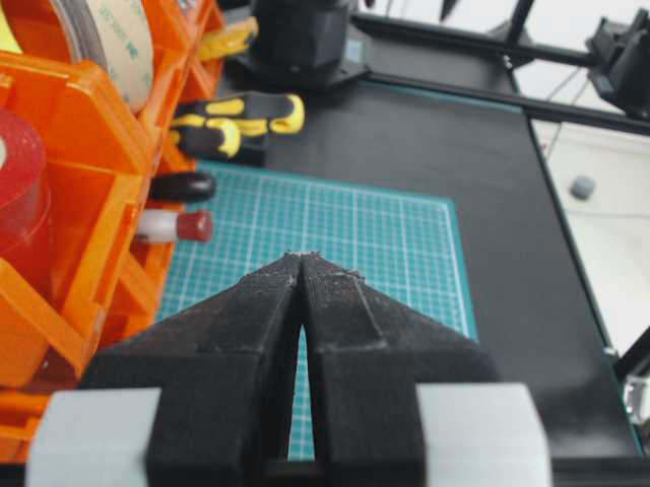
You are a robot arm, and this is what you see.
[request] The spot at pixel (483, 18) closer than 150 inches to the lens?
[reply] Yes
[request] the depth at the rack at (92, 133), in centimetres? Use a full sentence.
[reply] In this image, the depth of the rack at (92, 133) is roughly 24.9 centimetres.
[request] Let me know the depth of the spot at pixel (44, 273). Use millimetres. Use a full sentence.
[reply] The distance from the camera to the spot at pixel (44, 273) is 239 millimetres.
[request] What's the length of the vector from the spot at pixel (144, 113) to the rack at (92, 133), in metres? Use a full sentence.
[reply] The rack at (92, 133) lies at a distance from the spot at pixel (144, 113) of about 0.044 metres.
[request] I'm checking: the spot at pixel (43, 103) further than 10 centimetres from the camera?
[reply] Yes
